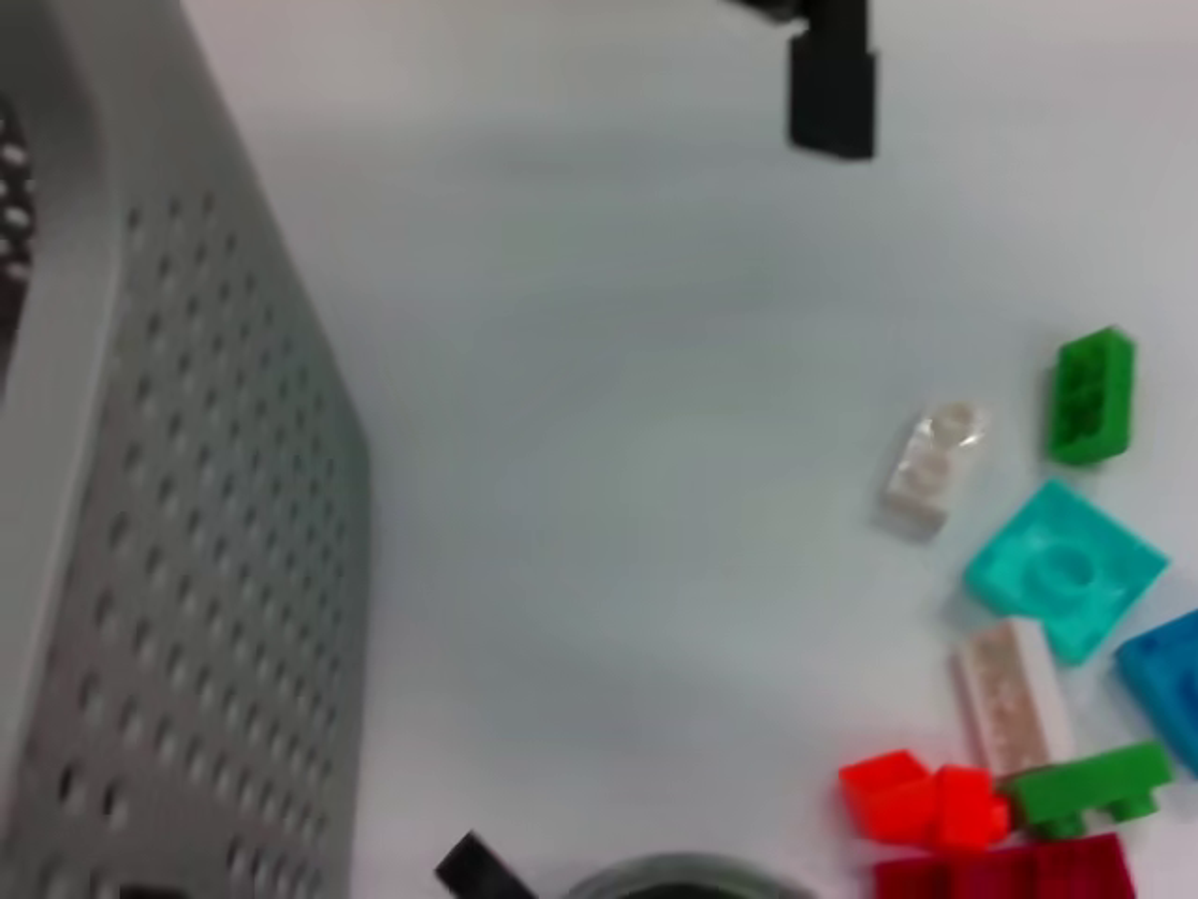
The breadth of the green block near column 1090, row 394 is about 2 cm.
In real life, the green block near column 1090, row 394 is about 3 cm long.
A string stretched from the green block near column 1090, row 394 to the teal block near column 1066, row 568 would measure 5 cm.
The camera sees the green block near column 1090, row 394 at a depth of 27 cm.
